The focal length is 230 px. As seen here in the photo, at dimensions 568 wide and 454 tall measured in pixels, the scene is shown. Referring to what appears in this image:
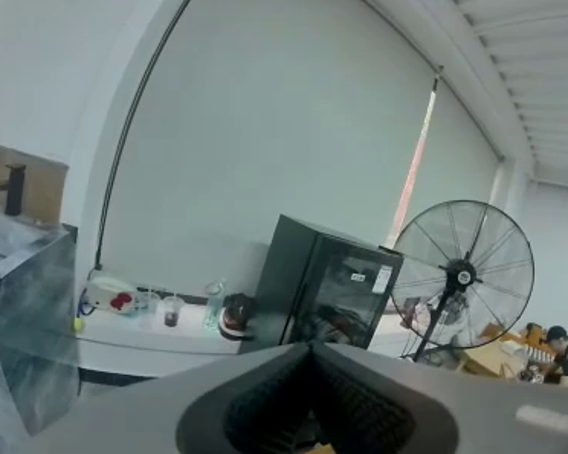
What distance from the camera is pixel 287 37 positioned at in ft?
3.45

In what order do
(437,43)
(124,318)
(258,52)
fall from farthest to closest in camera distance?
(437,43) > (258,52) > (124,318)

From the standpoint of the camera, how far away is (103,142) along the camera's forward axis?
754 mm

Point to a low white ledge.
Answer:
(159, 338)

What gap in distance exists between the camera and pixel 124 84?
0.73m

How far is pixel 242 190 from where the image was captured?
116.8 centimetres

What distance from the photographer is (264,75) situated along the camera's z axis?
1.07m

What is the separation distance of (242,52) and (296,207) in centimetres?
86.6

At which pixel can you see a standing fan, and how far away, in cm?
(469, 266), 98.4 cm

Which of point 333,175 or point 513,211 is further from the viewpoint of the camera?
point 513,211

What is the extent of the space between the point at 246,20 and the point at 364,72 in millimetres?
771

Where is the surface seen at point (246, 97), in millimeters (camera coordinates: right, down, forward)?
(-194, -643, 1063)

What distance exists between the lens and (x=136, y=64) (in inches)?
29.82

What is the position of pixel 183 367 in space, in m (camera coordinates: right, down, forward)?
(-0.525, 0.712, 1.037)

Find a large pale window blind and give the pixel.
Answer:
(280, 123)

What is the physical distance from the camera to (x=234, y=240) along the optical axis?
3.983 ft

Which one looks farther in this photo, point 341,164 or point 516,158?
point 516,158

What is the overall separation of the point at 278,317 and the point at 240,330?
0.45m

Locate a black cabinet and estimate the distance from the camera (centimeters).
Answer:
(332, 291), 71.3 centimeters

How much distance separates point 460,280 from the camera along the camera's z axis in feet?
3.27

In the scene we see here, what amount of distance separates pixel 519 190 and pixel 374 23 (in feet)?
10.43
